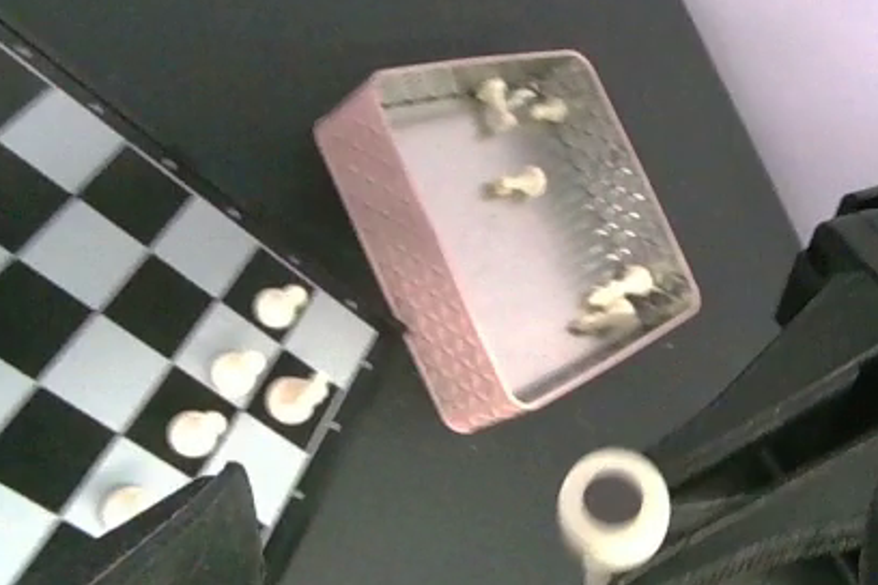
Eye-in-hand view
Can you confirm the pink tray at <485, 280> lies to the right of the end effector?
no
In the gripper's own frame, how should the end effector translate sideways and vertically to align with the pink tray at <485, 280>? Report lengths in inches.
Shift 1.7 inches left and 5.7 inches down.
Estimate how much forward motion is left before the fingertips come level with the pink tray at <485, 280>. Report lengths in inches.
It's 12.7 inches.
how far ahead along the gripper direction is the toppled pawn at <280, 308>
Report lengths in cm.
Approximately 22.2 centimeters.
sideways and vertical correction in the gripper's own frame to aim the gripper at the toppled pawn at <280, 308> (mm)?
Go 117 millimeters left and 104 millimeters down.
